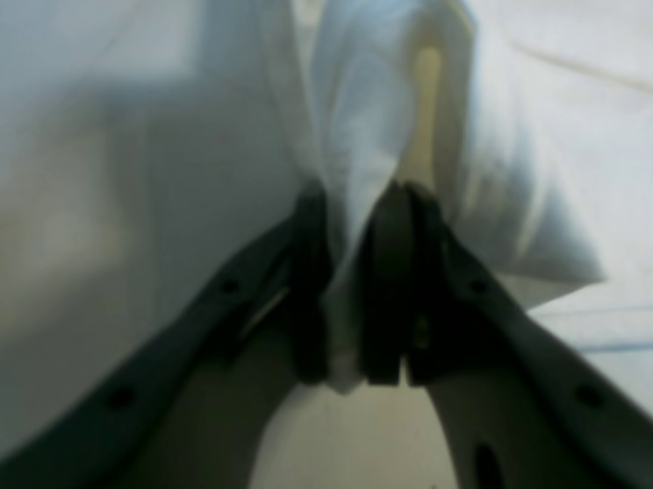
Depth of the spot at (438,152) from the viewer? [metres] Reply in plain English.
The depth of the spot at (438,152) is 0.120 metres.

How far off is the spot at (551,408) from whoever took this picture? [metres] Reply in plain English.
Measured from the camera, the spot at (551,408) is 0.059 metres away.

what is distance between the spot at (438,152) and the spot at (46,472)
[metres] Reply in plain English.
Going straight from the spot at (438,152) to the spot at (46,472) covers 0.101 metres.

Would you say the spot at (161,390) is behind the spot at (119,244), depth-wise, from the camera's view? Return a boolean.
false

